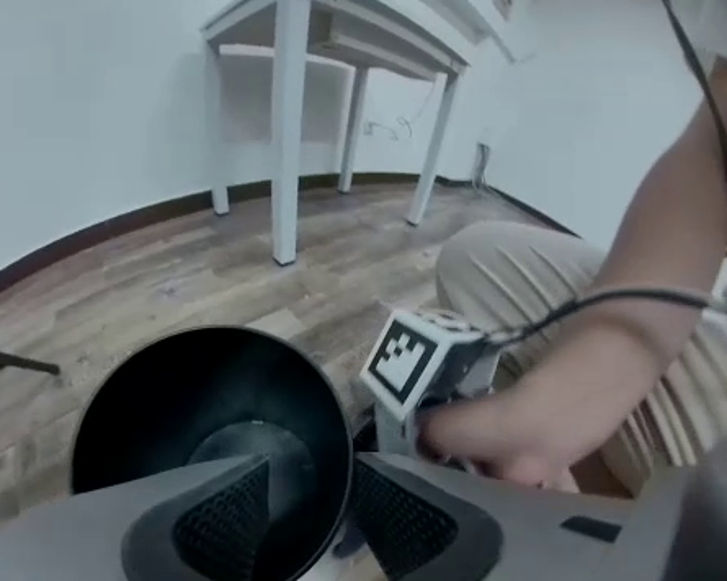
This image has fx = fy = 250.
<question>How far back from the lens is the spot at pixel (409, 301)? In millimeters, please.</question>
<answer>That's 720 mm.</answer>
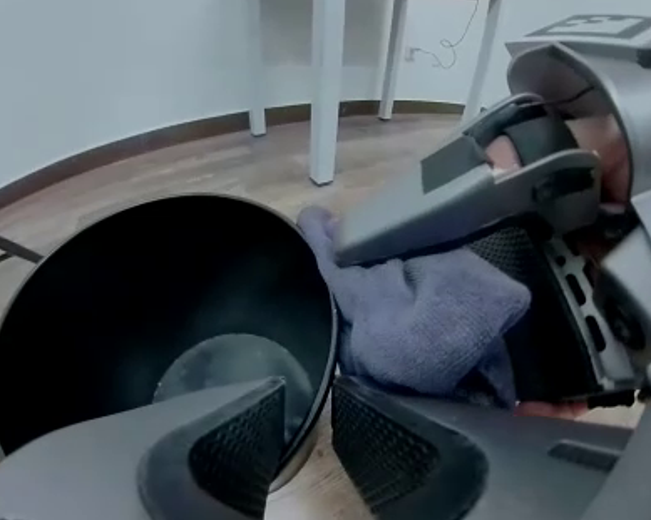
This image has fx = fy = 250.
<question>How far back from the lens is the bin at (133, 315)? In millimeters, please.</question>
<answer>That's 154 mm.</answer>
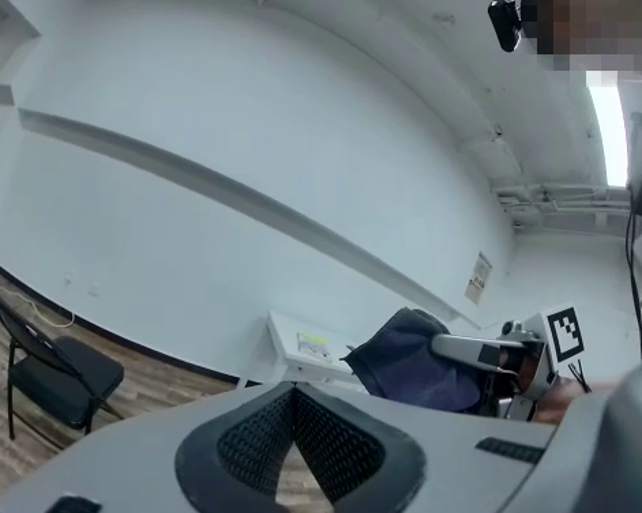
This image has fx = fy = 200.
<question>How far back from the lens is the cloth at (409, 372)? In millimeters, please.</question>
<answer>That's 209 mm.</answer>
